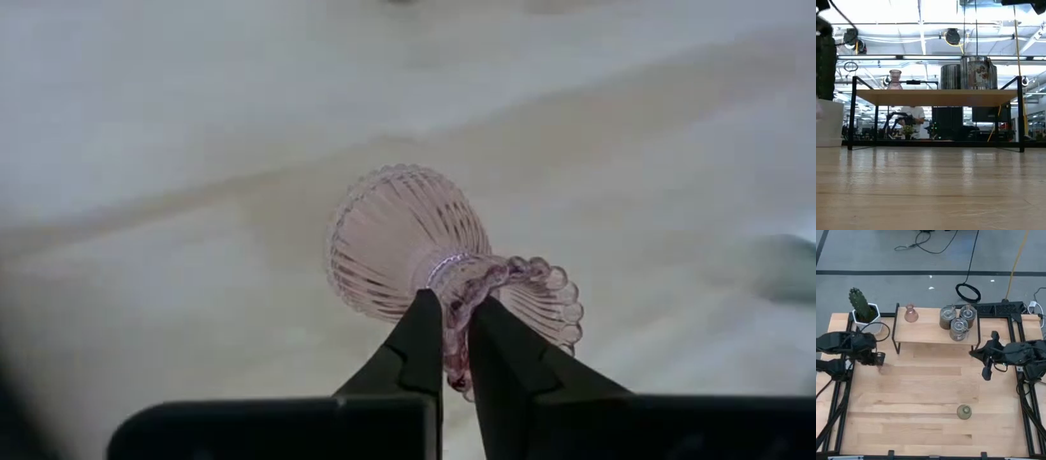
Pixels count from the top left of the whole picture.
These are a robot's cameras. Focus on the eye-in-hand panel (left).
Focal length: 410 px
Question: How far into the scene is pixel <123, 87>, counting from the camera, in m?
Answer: ~0.178 m.

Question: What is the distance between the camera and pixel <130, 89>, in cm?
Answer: ~17.9 cm.

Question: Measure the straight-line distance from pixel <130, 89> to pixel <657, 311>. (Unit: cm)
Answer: ~37.8 cm.

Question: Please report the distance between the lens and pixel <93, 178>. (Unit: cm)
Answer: ~18.2 cm.

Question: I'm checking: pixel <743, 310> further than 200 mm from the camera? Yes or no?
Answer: Yes.

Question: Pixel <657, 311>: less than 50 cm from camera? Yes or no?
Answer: Yes.

